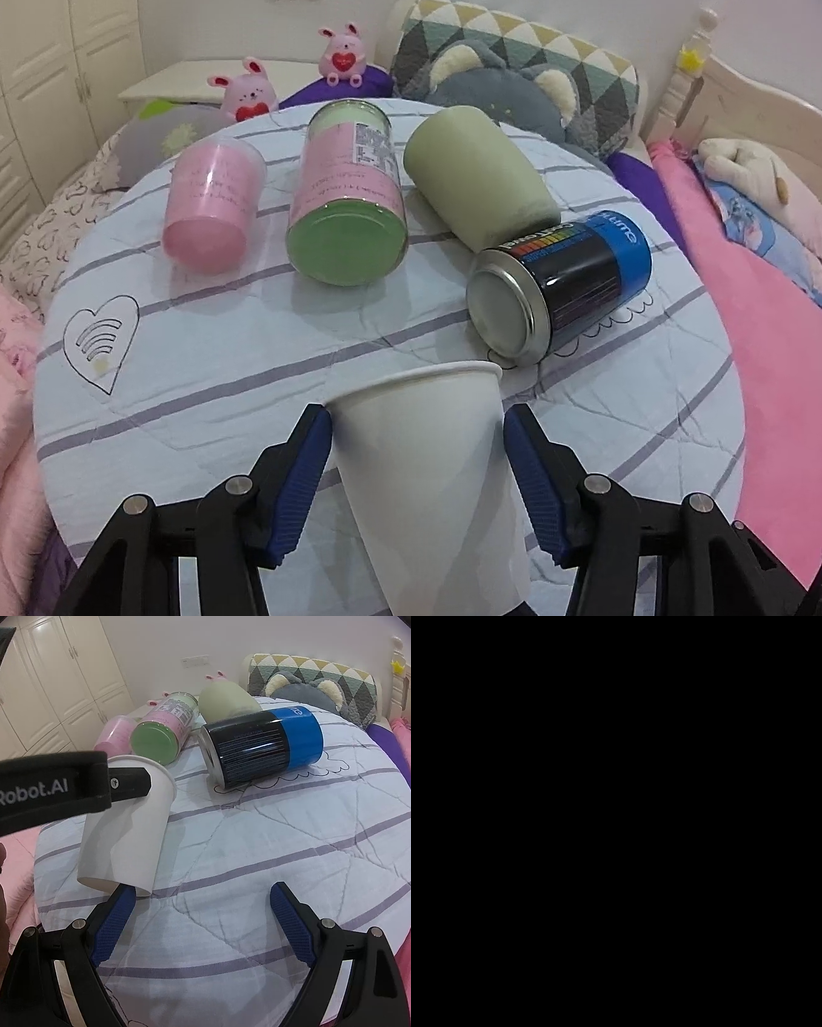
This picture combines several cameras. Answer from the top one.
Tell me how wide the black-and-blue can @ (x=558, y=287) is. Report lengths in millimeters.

58 millimeters

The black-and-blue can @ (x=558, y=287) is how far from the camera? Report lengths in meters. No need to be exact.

0.16 meters

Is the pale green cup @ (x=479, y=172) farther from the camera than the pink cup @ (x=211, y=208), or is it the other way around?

the pale green cup

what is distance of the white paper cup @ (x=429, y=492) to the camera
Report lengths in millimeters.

98 millimeters

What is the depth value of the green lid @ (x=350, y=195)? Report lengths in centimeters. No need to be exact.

17 centimeters

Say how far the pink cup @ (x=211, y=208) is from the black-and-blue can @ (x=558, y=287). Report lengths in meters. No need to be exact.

0.18 meters

